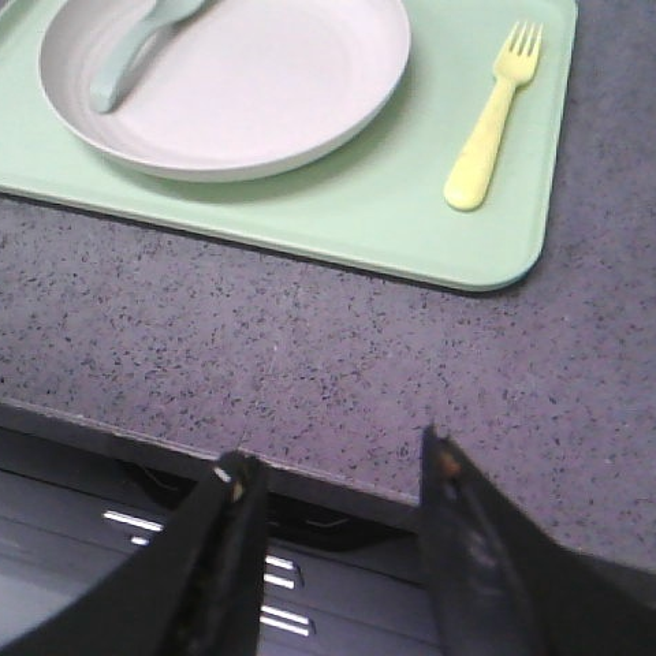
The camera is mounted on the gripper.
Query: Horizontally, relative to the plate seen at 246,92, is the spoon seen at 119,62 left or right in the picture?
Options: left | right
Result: left
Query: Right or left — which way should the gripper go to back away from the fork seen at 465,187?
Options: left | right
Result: left
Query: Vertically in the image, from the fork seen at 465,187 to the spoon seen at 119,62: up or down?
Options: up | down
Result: up
